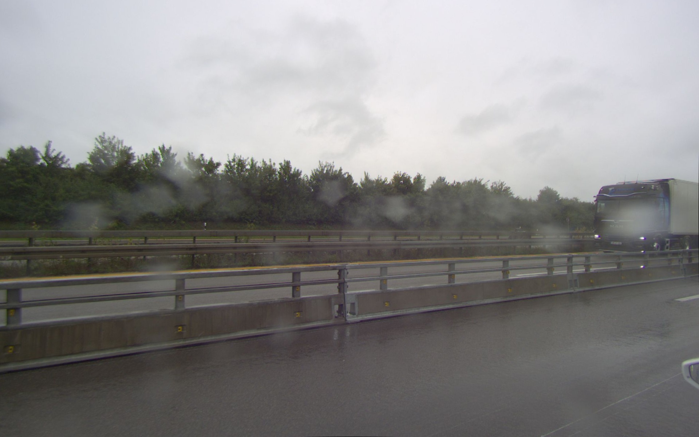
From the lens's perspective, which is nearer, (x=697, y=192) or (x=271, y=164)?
(x=697, y=192)

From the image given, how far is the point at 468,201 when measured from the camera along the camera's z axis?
53229 millimetres

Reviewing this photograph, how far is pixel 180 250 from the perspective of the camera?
433 inches

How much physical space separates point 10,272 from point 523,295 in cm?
1234

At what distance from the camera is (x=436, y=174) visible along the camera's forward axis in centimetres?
5236

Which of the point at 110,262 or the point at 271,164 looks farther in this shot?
the point at 271,164

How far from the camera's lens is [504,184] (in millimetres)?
58327

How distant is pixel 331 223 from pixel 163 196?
1750 centimetres

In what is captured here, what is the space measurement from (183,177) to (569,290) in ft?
113

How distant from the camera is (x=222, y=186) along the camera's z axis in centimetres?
3631

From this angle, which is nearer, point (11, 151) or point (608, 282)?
point (608, 282)

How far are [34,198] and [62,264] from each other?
25601 millimetres

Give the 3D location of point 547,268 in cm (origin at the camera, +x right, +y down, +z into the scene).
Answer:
(448, 105, 825)

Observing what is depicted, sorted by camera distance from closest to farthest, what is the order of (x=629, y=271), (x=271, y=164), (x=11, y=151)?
1. (x=629, y=271)
2. (x=11, y=151)
3. (x=271, y=164)

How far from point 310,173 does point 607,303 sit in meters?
35.8

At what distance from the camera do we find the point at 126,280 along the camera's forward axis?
329 inches

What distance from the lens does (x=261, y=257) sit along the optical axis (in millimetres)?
12521

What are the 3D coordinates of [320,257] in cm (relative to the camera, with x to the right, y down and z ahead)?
(-119, 130, 1330)

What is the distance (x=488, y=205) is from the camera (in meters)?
56.1

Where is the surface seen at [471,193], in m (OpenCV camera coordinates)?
(17.86, -3.90, 53.62)

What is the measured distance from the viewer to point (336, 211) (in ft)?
137

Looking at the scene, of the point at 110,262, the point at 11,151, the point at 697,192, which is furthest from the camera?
the point at 11,151

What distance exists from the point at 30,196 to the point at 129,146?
26.7 feet
